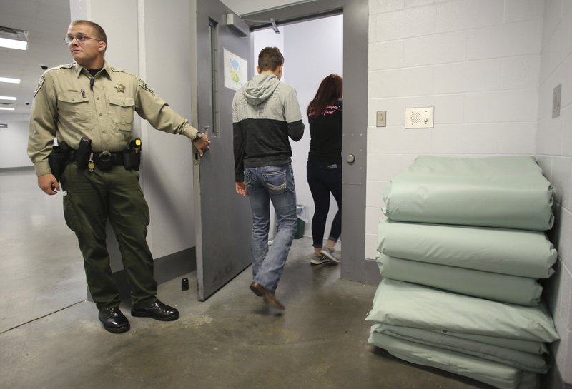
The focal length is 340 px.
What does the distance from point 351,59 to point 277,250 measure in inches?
55.8

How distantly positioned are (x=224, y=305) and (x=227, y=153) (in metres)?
1.06

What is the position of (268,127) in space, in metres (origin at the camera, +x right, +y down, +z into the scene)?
(-0.10, -0.40, 2.03)

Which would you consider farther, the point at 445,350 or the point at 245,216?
the point at 245,216

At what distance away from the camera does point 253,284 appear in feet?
6.41

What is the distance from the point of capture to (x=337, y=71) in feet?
11.7

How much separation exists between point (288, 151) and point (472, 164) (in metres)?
1.01

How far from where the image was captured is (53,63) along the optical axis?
753 centimetres

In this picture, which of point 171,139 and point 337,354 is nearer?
point 337,354

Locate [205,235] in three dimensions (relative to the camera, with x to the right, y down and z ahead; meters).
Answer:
(-0.52, 0.26, 2.20)

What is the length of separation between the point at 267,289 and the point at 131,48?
179 cm

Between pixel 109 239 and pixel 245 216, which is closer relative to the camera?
pixel 109 239

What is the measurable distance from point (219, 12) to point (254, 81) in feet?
2.23

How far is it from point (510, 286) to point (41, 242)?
4.20m

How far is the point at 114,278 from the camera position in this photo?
2025 mm

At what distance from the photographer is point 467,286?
143cm

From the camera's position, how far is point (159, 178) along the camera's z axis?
8.13ft

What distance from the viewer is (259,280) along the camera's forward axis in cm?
197

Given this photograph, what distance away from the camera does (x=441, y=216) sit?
1477 mm

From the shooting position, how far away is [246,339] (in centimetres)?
176

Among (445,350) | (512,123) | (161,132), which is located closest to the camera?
(445,350)

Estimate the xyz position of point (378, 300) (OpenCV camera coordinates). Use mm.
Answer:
(429, 490, 1581)

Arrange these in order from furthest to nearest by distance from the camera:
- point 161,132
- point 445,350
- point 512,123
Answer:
1. point 161,132
2. point 512,123
3. point 445,350
